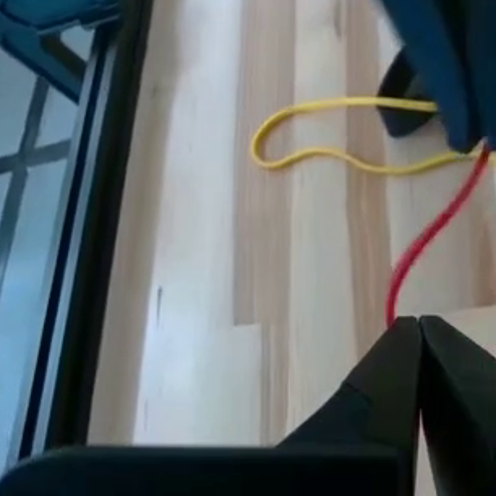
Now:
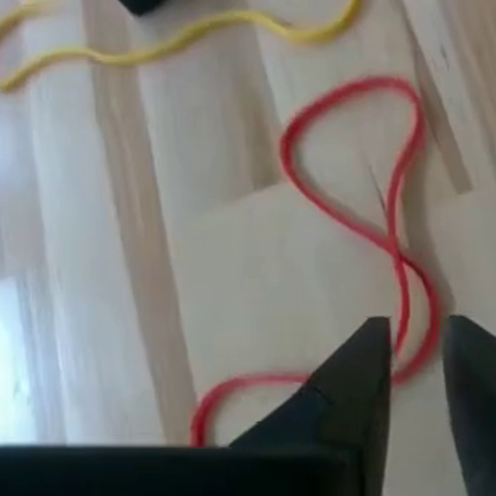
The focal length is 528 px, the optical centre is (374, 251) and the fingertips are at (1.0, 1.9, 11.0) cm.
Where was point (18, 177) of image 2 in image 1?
[274, 239]
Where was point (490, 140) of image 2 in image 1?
out of view
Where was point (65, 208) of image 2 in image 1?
[310, 277]
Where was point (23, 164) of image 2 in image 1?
[279, 231]
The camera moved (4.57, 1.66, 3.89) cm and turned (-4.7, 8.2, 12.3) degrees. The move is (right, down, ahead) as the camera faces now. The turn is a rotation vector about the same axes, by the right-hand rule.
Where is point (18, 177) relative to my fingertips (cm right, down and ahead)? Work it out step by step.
Same point in image 1: (274, 239)
Lens distortion: small
Without the rotation = (274, 239) rotated by (4.7, -8.2, -12.3) degrees = (188, 225)
Shift in x = 188 - 18 = 170 px
Pixels from centre = 188 - 374 = -186 px
Depth = (focal length * move right - pixels from centre * move ahead) / shift = (528 * 4.57 - (-186) * 3.89) / 170 = (2412.96 - (-723.54)) / 170 = 3136.5 / 170 = 18.4 cm
Right of the camera ≈ -12.6 cm
Down from the camera ≈ -2.6 cm
Offset = (right, down, depth) - fingertips = (-12.6, -2.6, 18.4) - (1.0, 1.9, 11.0) = (-13.6, -4.5, 7.4) cm
Between the fingers? no
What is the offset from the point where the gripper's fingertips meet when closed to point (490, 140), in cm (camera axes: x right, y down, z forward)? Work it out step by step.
Same point in image 1: out of view, so can't triangulate
Estimated depth ≈ 13.9 cm
Right of the camera = (x - centre x) * depth / focal length = (490 - 374) * 13.9 / 528 = 3.1 cm
Down from the camera = (y - centre y) * depth / focal length = (140 - 251) * 13.9 / 528 = -2.9 cm
Offset = (right, down, depth) - fingertips = (3.1, -2.9, 13.9) - (1.0, 1.9, 11.0) = (2.1, -4.8, 2.9) cm
Between the fingers? no
